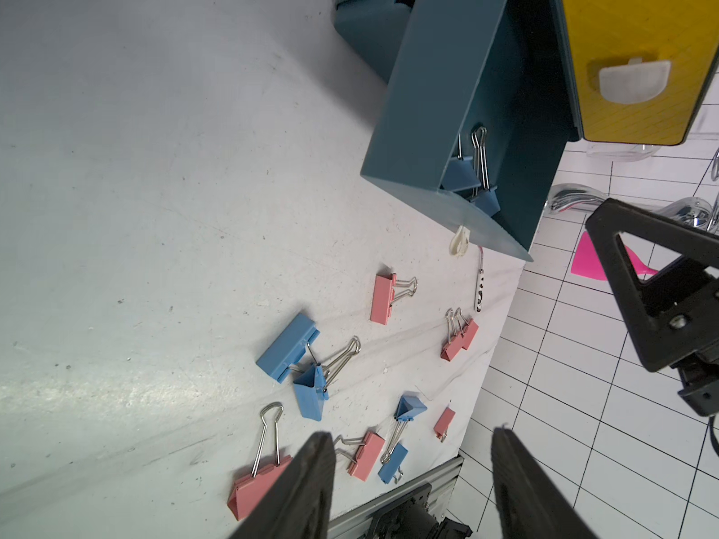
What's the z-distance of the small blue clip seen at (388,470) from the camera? 461 millimetres
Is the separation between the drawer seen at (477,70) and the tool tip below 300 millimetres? yes
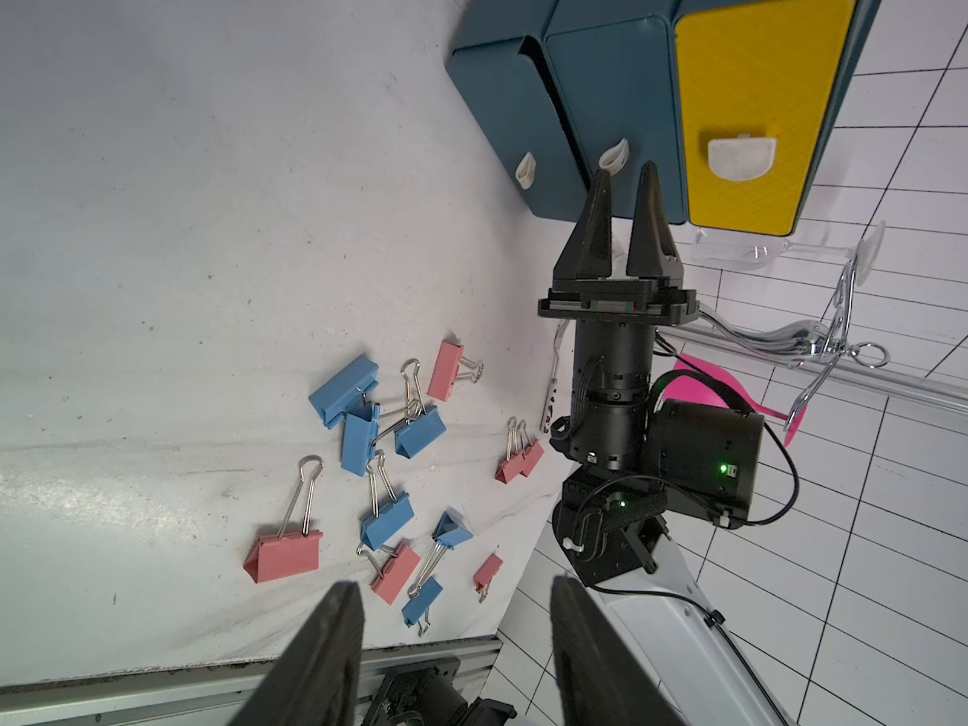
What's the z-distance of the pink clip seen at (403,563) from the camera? 423 millimetres
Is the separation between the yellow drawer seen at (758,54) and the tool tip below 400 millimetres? yes
